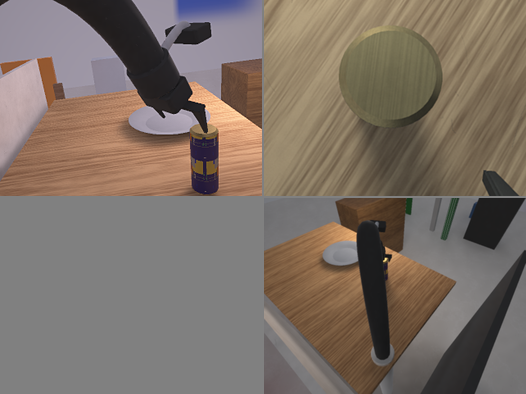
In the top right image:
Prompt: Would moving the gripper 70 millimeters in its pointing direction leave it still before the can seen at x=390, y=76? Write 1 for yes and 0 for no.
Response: 0

